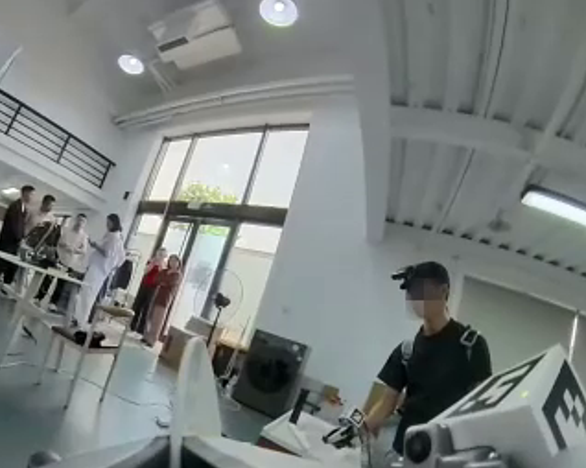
From the surface at (131,266) to the surface at (310,378) it is 3.95 metres.
distance from the surface at (166,78) to the surface at (328,389) is roughly 6.30 metres
The range from the camera to the surface at (349,258) is 3.85 metres.
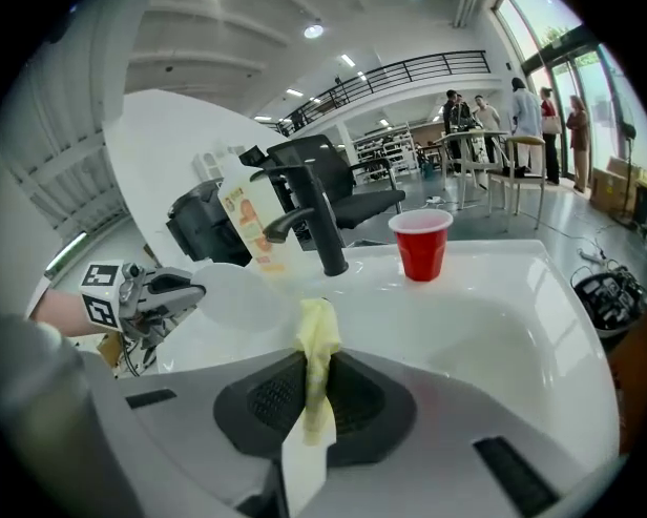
From the surface at (244,219) to the surface at (205,209) it is 1.23 metres.
distance from the surface at (287,261) to the surface at (196,237) is roughly 1.40 metres
The range from the camera to the surface at (420,317) is 0.17 metres.
